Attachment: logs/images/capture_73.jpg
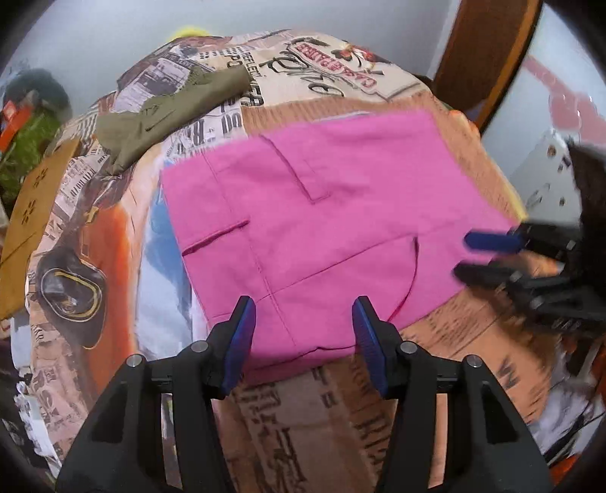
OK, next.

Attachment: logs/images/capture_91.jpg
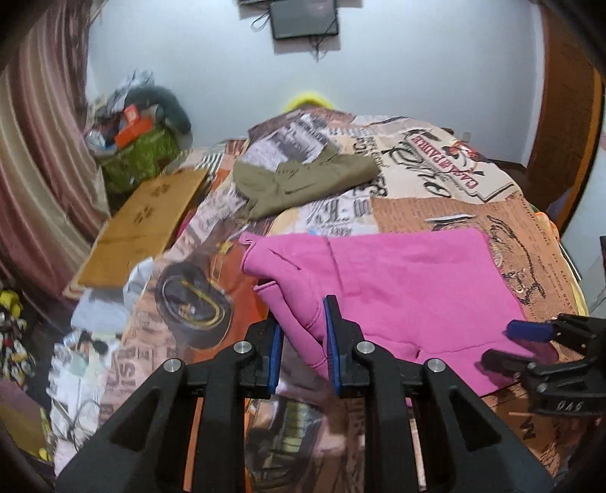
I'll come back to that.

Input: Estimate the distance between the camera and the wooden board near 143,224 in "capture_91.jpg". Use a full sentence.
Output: The distance from the camera to the wooden board near 143,224 in "capture_91.jpg" is 55.3 centimetres.
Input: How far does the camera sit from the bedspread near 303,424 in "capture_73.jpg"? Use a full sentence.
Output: Relative to the camera, the bedspread near 303,424 in "capture_73.jpg" sits at a depth of 8.7 centimetres.
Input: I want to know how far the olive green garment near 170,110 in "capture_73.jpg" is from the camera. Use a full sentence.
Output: The range from the camera to the olive green garment near 170,110 in "capture_73.jpg" is 30.0 centimetres.
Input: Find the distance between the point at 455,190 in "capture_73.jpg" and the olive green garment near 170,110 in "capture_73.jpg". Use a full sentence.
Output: The olive green garment near 170,110 in "capture_73.jpg" lies at a distance from the point at 455,190 in "capture_73.jpg" of about 43.6 centimetres.
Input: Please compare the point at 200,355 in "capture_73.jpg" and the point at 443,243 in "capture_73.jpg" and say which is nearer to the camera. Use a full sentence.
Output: From the camera's viewpoint, the closer of the point at 200,355 in "capture_73.jpg" and the point at 443,243 in "capture_73.jpg" is the point at 200,355 in "capture_73.jpg".
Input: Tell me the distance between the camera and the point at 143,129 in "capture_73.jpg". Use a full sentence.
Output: The image puts the point at 143,129 in "capture_73.jpg" at a depth of 29.7 centimetres.
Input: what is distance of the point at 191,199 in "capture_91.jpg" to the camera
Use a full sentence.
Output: The image puts the point at 191,199 in "capture_91.jpg" at a depth of 62.4 centimetres.
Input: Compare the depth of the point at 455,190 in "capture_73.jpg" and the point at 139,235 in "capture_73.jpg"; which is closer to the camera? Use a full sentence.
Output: Between the point at 455,190 in "capture_73.jpg" and the point at 139,235 in "capture_73.jpg", the one that comes first in depth is the point at 139,235 in "capture_73.jpg".
